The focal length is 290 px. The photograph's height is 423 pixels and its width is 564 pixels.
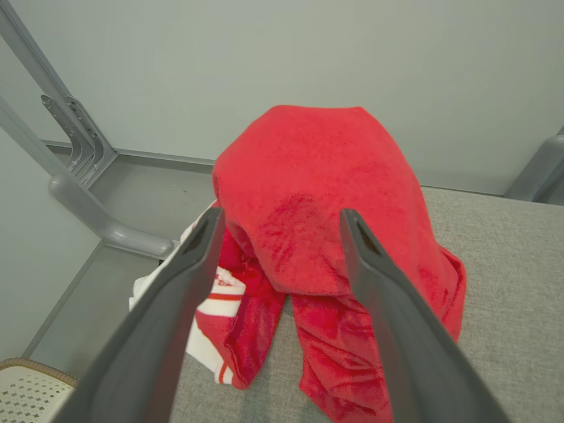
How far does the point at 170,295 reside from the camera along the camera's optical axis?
2.74 inches

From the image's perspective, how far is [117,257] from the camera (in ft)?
2.08

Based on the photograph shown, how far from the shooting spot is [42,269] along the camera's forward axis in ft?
1.54

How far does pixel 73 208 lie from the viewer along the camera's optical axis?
1.638ft

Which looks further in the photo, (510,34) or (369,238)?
(510,34)

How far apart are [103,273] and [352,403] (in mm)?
630

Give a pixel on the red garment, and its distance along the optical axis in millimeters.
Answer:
(309, 175), 145 millimeters

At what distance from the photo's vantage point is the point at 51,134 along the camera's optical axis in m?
0.77

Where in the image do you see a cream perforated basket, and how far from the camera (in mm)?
(5, 396), 412 mm

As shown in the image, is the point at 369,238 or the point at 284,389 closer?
the point at 369,238

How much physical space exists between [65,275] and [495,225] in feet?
2.13

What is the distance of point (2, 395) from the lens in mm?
408

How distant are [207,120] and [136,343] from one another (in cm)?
60.7

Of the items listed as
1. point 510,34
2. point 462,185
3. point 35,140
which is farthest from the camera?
point 462,185

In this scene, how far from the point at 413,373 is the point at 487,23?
18.49 inches

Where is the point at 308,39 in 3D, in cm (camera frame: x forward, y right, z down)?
(42.6, 4.0, -26.3)

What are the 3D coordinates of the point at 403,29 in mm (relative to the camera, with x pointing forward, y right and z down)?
(386, 167, -251)

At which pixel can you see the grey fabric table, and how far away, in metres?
(543, 282), 0.190 metres

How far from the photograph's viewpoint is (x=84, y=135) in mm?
720

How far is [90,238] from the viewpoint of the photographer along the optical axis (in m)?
0.55
